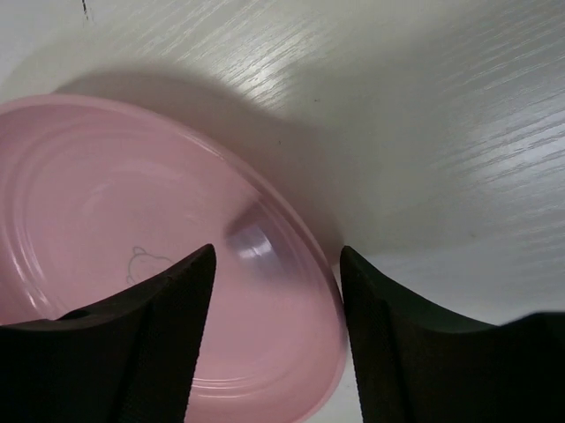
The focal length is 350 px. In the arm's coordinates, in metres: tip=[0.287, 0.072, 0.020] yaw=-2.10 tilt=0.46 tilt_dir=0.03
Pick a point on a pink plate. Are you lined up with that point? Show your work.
Pink plate: at (115, 191)
Where the gripper would land: (279, 247)
Offset right in the picture ≈ -0.078 m
Offset up in the picture ≈ 0.019 m
Picture right, in the arm's axes = (cos(yaw), sin(yaw)) = (cos(-2.10), sin(-2.10)) = (-0.505, -0.863)
Picture up, in the arm's axes = (-sin(yaw), cos(yaw)) = (0.863, -0.505)
Move = offset right × picture right + offset up × picture up = -0.078 × (-0.505, -0.863) + 0.019 × (0.863, -0.505) = (0.056, 0.058) m
New position = tip + move = (0.287, 0.072) + (0.056, 0.058) = (0.343, 0.130) m
Distance to move = √(0.056² + 0.058²) = 0.081 m
Lined up (within 0.02 m)? 0.081 ≥ 0.02, so no
